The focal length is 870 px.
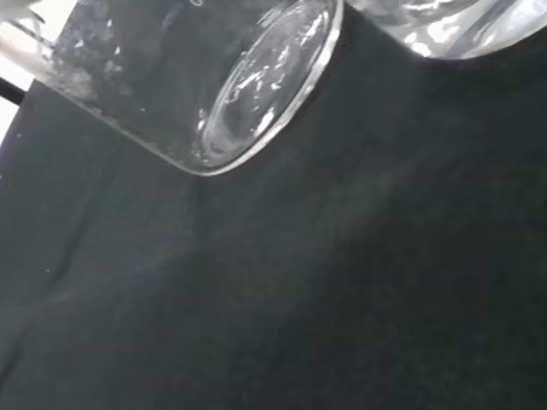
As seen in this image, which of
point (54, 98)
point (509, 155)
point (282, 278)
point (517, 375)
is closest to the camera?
point (517, 375)

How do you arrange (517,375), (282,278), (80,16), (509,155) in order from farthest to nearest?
(80,16), (282,278), (509,155), (517,375)

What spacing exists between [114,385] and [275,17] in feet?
0.321

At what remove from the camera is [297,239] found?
0.170m

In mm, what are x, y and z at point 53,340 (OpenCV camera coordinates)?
(-65, 40, 253)

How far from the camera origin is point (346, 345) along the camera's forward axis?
0.457ft

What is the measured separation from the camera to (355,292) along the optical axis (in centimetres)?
14.5

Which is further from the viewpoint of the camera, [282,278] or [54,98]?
[54,98]

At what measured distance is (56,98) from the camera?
0.461m

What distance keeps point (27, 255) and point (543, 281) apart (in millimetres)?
256

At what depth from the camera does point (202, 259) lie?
0.200m

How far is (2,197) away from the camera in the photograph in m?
0.440

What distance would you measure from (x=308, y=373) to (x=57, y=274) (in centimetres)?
16.5

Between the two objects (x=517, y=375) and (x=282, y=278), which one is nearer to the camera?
(x=517, y=375)

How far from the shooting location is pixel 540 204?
122 mm

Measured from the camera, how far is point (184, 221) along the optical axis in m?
0.222

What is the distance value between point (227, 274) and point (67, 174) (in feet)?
0.611

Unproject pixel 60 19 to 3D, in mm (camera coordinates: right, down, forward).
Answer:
(-48, -42, 193)

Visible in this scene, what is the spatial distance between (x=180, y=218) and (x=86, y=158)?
0.423 ft

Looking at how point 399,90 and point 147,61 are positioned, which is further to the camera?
point 147,61

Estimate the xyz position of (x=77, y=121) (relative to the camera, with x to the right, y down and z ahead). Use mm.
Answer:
(-89, -38, 391)

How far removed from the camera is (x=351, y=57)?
0.639 feet

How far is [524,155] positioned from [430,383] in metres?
0.036
